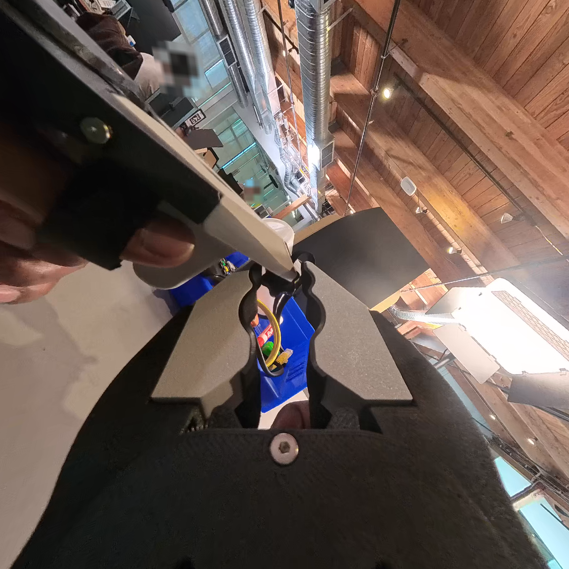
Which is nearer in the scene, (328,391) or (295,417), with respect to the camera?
(328,391)

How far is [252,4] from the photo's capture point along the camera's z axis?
383.1 cm

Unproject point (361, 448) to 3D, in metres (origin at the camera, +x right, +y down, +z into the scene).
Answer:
(0.016, 0.035, 0.051)

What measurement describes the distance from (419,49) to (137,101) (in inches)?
130.74

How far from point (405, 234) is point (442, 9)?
9.494 feet

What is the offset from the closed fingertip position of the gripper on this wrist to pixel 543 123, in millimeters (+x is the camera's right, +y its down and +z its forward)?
(2185, -1340, 1861)

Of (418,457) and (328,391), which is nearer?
(418,457)

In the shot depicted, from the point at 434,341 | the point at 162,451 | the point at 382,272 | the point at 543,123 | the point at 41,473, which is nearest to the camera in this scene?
the point at 162,451

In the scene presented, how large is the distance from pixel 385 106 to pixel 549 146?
2.18 meters

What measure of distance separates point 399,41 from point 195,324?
3.42m

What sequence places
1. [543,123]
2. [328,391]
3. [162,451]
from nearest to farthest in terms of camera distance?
1. [162,451]
2. [328,391]
3. [543,123]

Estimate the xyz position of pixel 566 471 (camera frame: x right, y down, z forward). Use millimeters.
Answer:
(5120, 3384, 4330)

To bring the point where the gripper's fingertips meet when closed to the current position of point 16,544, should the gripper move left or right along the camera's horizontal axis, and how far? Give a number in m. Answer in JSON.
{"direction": "left", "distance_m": 0.099}

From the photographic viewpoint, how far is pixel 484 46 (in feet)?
6.72

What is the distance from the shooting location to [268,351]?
40.1 centimetres

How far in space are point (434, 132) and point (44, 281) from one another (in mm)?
3996

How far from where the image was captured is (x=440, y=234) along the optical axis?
412.1 cm

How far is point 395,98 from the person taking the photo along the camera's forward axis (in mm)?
3217

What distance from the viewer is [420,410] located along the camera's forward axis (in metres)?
0.06

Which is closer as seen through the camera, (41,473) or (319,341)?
(319,341)

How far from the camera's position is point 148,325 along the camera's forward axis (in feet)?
0.74

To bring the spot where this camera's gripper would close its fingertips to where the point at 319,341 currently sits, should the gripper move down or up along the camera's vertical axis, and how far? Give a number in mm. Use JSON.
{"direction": "down", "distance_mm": 35}

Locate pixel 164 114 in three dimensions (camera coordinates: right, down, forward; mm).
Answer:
(-913, -1294, 1815)

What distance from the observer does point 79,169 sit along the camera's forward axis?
73 mm

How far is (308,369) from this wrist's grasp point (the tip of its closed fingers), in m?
0.09

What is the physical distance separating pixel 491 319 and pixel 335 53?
463.2cm

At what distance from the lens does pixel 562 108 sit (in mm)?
1856
